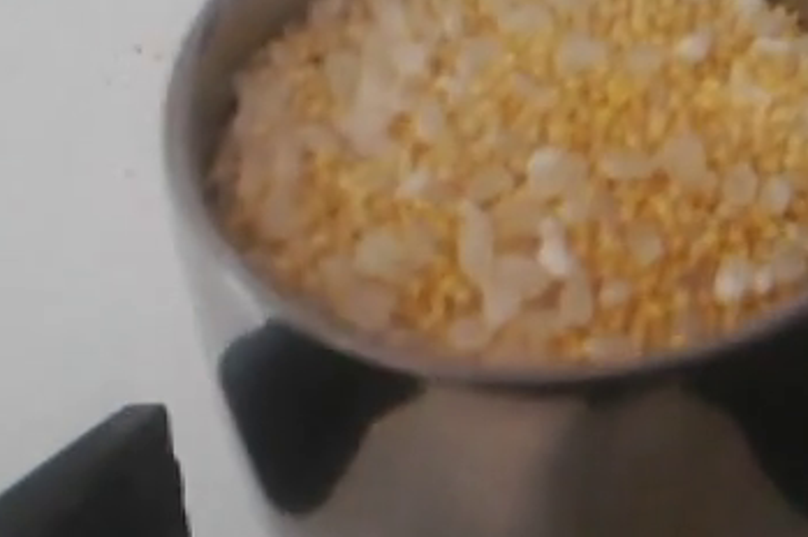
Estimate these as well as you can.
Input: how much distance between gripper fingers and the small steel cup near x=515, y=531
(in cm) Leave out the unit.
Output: 2.9
